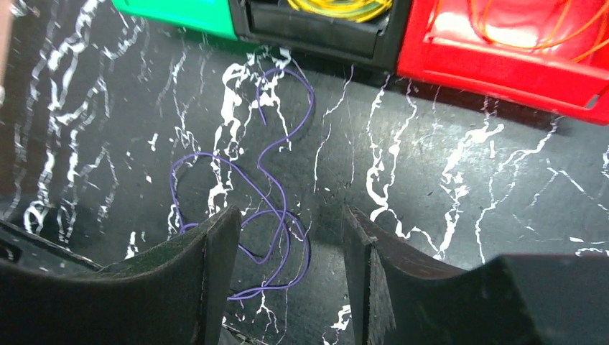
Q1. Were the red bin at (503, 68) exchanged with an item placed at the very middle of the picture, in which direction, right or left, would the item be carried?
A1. right

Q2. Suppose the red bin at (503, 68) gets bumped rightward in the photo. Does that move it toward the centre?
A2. no

